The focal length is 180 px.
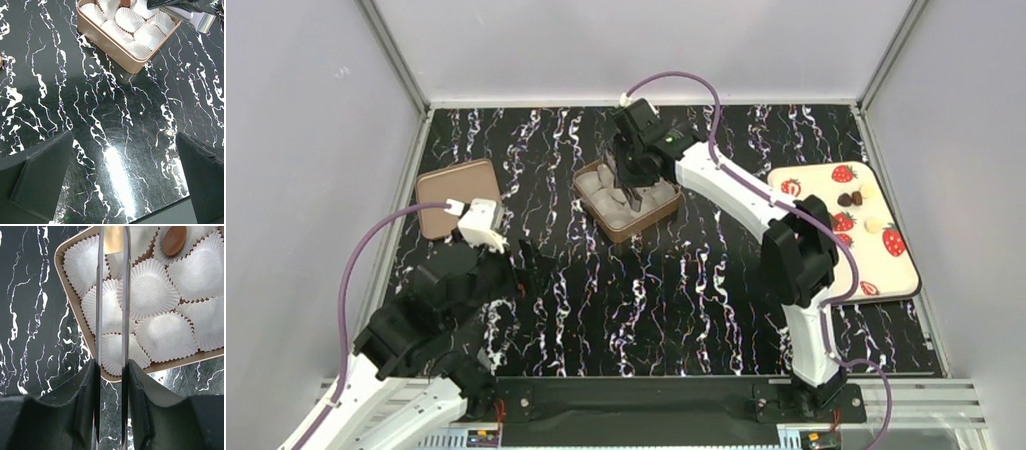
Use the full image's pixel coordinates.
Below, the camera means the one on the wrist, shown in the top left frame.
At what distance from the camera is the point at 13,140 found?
1.111ft

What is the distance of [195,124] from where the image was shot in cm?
41.4

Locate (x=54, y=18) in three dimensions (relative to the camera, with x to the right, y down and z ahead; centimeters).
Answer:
(-12.9, -21.2, 42.1)

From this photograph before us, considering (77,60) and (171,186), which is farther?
(77,60)

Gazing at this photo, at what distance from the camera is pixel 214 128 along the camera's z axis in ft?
1.380

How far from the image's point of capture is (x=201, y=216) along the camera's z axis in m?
0.100

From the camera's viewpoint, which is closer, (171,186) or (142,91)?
(171,186)

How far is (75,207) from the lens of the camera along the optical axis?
326mm

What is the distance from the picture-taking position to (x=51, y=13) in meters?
0.423

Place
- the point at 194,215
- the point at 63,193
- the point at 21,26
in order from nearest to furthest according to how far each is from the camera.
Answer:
the point at 63,193
the point at 194,215
the point at 21,26

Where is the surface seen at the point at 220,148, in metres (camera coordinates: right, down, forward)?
(0.258, 0.087, 0.409)

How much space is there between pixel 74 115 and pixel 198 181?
0.295 m

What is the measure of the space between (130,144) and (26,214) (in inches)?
11.85

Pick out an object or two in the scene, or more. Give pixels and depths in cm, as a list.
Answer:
- marbled worktop [117,116]: 38.5 cm

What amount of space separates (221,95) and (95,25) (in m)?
0.356

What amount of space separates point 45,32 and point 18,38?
0.182 ft

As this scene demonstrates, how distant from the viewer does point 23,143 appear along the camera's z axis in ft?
1.117

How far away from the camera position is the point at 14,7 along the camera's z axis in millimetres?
410
